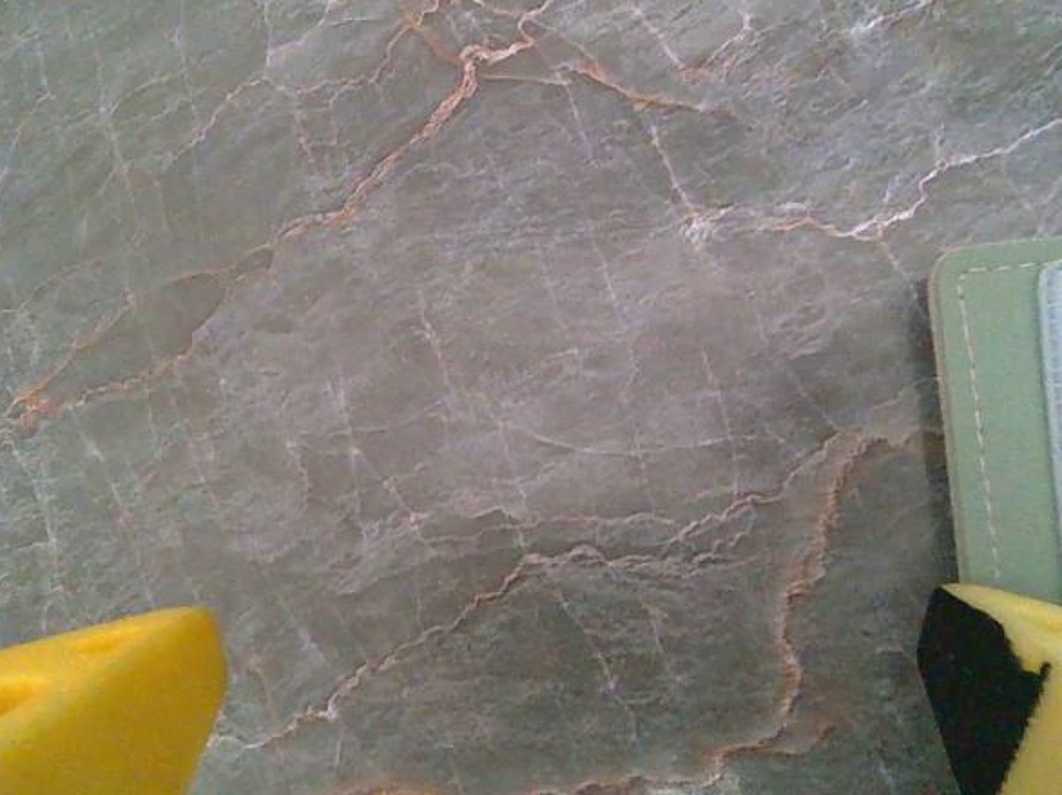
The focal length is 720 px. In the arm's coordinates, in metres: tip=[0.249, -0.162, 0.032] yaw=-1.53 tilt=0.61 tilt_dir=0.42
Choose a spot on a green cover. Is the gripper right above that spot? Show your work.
Green cover: at (986, 287)
Going straight down, the gripper lands at: (608, 588)
Offset right in the image ≈ 0.057 m
Offset up in the image ≈ 0.044 m
Image right, in the arm's axes = (cos(yaw), sin(yaw)) = (cos(-1.53), sin(-1.53)) = (0.041, -0.999)
Image up, in the arm's axes = (-sin(yaw), cos(yaw)) = (0.999, 0.041)
Move = offset right × image right + offset up × image up = 0.057 × (0.041, -0.999) + 0.044 × (0.999, 0.041) = (0.046, -0.055) m
Goal = tip + move = (0.249, -0.162) + (0.046, -0.055) = (0.295, -0.217) m
Length of the move = √(0.046² + (-0.055)²) = 0.072 m
Lined up (within 0.02 m)? 0.072 ≥ 0.02, so no
